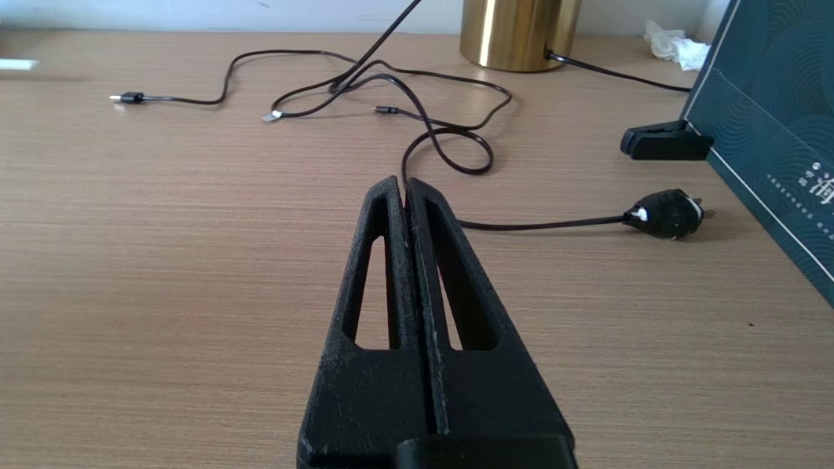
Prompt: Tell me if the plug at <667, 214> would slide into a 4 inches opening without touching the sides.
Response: Yes.

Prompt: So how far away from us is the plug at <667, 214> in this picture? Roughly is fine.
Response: About 13 inches.

